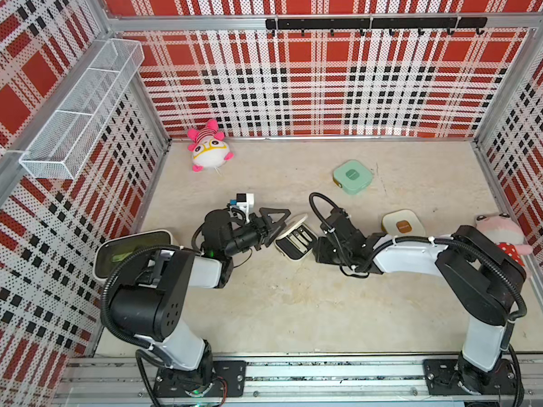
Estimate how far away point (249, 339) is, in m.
0.812
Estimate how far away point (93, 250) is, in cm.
87.5
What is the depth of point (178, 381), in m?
0.687
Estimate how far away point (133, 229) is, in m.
1.058
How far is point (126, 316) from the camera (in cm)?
46.0
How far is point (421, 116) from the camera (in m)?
1.224
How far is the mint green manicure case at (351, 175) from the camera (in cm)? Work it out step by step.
Physical span ≈ 12.9 cm
Edge pixels: (338, 162), (364, 188)
Apparent span = sqrt((364 - 338)^2 + (188 - 162)^2) = 37 px
Focal length ≈ 330 px
Distance from the camera = focal length * physical span / apparent span = 330 * 12.9 / 37 = 115.1 cm
